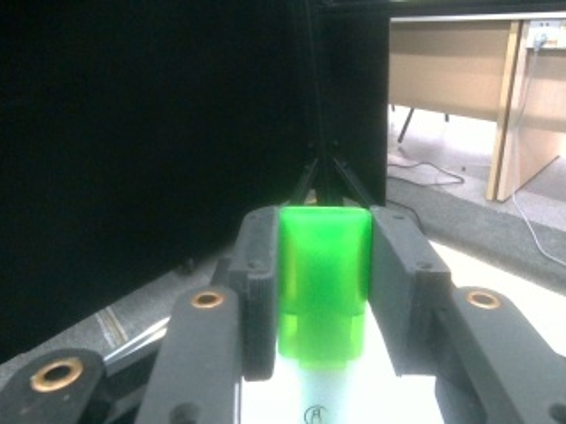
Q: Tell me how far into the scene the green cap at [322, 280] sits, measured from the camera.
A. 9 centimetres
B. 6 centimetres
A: A
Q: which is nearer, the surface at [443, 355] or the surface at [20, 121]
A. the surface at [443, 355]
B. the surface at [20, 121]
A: A
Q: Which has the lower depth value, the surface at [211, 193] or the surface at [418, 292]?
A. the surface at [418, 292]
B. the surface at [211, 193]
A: A
